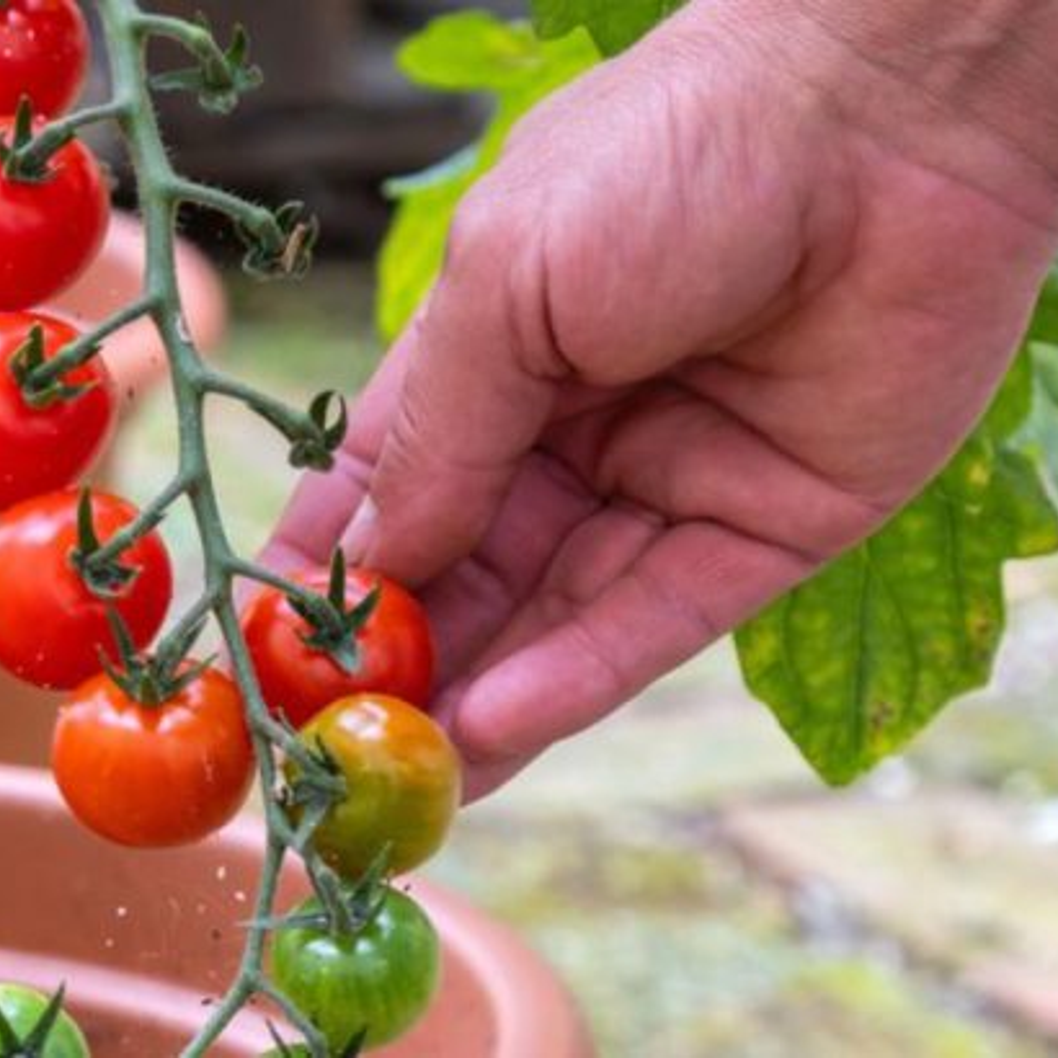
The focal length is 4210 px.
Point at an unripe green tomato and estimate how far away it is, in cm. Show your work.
Position in the image: (362, 974)
Opposite edges: (277, 984), (437, 963)
Size in pixels = √((437 - 277)² + (984 - 963)²) = 161 px
Actual size ≈ 2.2 cm
Distance = focal length · actual size / size in pixels = 4210 · 2.2 / 161 = 57.5 cm
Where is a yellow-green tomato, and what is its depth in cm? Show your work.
Position in the image: (385, 783)
Opposite edges: (378, 695), (393, 873)
Size in pixels = √((393 - 378)² + (873 - 695)²) = 179 px
Actual size ≈ 2.4 cm
Distance = focal length · actual size / size in pixels = 4210 · 2.4 / 179 = 56.4 cm
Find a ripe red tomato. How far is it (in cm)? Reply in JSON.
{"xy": [55, 592], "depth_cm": 58.9}
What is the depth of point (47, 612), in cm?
59.1
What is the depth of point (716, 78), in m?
0.659
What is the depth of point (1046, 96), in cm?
66.9
